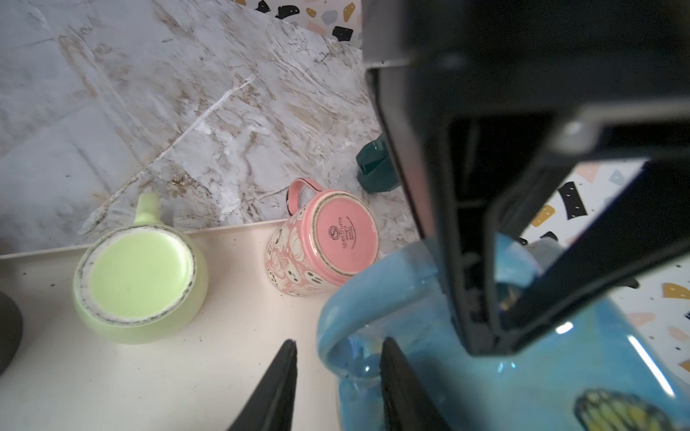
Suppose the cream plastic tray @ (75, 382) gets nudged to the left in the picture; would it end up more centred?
no
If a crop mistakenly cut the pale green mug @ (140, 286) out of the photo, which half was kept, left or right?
right
